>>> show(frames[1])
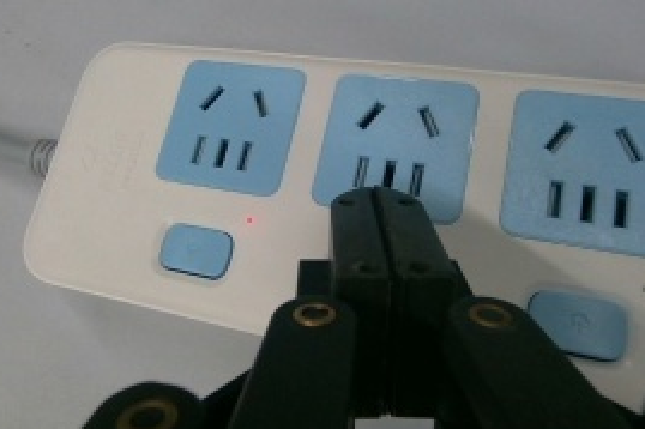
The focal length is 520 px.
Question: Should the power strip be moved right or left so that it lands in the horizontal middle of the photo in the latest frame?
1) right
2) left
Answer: 2

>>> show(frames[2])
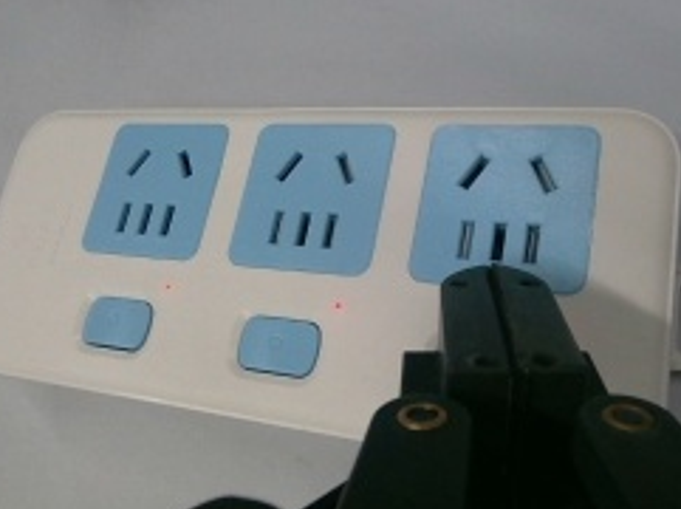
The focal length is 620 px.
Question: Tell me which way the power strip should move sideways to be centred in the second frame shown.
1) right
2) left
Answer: 1

